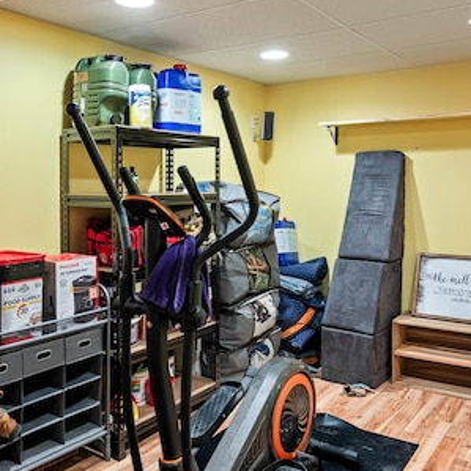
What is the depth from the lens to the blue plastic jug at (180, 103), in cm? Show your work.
Edge pixels: (177, 64), (177, 132)
Actual size across the line of sight: about 38.2 cm
Size in pixels = 132 - 64 = 68 px
Focal length: about 570 px
Distance = focal length * actual size / size in pixels = 570 * 38.2 / 68 = 320.2 cm
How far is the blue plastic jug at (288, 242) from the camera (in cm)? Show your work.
Edge pixels: (283, 217), (288, 265)
Actual size across the line of sight: about 39.1 cm
Size in pixels = sqrt((288 - 283)^2 + (265 - 217)^2) = 48 px
Distance = focal length * actual size / size in pixels = 570 * 39.1 / 48 = 464.3 cm
